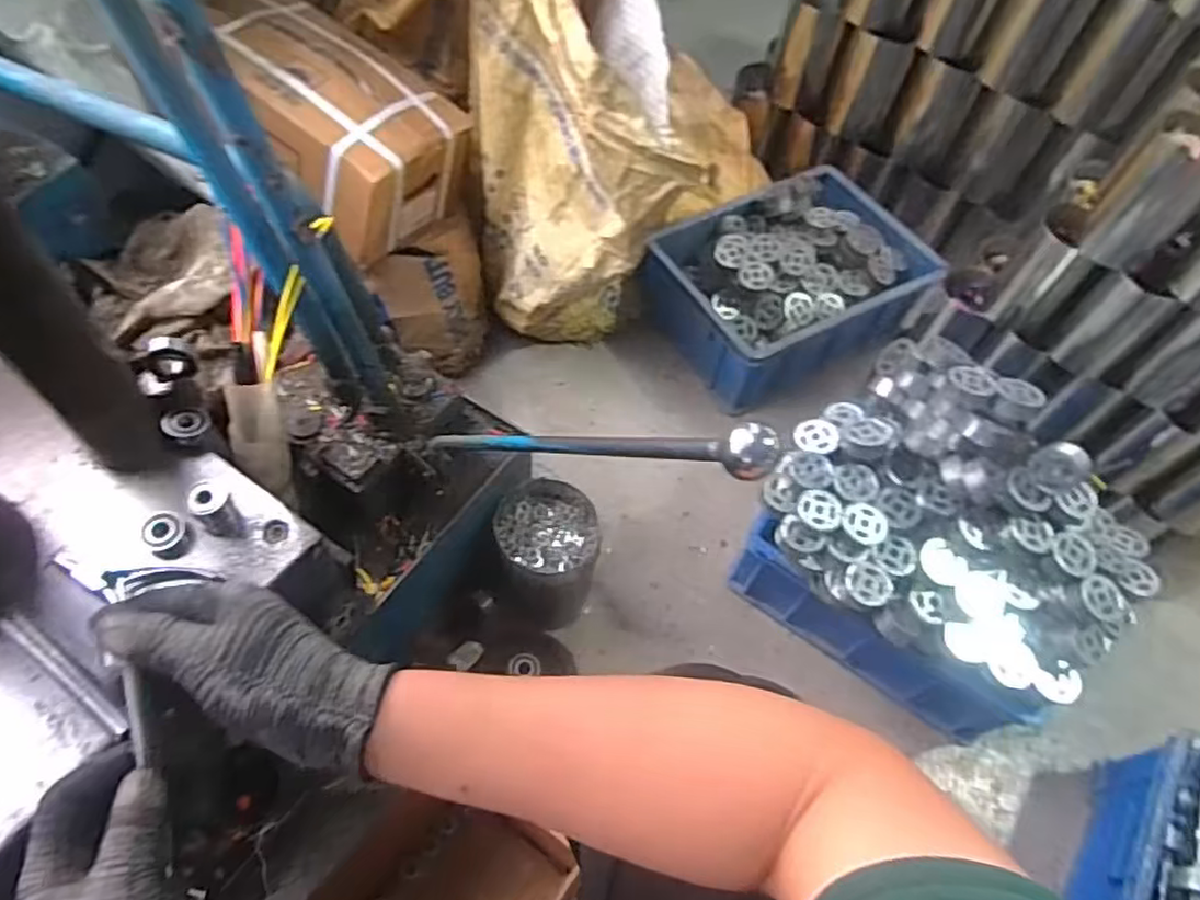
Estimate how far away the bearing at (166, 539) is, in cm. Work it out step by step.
Edge pixels: (140, 535), (193, 535)
Actual span ≈ 4.1 cm
Span in pixels = 193 - 140 = 53 px
Focal length ≈ 720 px
Depth = focal length · actual span / span in pixels = 720 · 4.1 / 53 = 55.7 cm
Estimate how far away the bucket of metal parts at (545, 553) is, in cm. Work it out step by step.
Edge pixels: (545, 478), (545, 629)
Actual span ≈ 19.6 cm
Span in pixels = 629 - 478 = 151 px
Depth = focal length · actual span / span in pixels = 720 · 19.6 / 151 = 93.5 cm
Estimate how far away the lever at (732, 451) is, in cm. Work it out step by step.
Edge pixels: (431, 447), (781, 447)
Actual span ≈ 24.1 cm
Span in pixels = 781 - 431 = 350 px
Depth = focal length · actual span / span in pixels = 720 · 24.1 / 350 = 49.6 cm
